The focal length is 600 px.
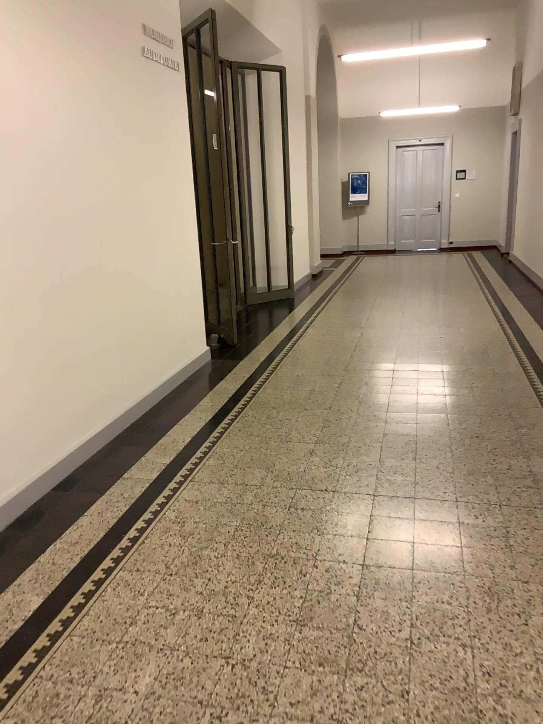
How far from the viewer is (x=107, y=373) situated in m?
3.94

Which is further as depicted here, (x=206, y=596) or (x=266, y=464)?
(x=266, y=464)

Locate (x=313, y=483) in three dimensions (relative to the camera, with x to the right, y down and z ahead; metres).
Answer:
(0.23, 0.69, 3.23)

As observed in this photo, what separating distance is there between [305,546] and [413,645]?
702mm

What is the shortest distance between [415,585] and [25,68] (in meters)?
3.04

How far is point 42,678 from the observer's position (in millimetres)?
1995

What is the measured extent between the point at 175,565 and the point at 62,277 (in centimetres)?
175

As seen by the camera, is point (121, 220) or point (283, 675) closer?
point (283, 675)

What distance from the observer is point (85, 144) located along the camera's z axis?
361cm

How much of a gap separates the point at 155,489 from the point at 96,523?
0.40 meters

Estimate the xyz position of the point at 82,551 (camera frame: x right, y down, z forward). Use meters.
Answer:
(-0.84, 0.88, 2.70)

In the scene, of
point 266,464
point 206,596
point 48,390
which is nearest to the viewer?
point 206,596

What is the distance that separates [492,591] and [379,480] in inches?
38.8

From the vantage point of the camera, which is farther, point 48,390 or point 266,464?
point 266,464

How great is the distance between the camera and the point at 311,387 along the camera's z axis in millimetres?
4812

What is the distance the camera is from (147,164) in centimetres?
444

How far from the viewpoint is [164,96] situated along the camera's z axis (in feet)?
15.6

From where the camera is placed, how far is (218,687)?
1.92m

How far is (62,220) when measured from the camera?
339 centimetres

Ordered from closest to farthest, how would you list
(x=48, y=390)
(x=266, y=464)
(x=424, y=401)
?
(x=48, y=390)
(x=266, y=464)
(x=424, y=401)

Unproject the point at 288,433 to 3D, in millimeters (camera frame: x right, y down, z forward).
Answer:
(119, 516, 3955)

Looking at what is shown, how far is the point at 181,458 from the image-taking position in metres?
3.64

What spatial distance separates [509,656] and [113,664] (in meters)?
1.32
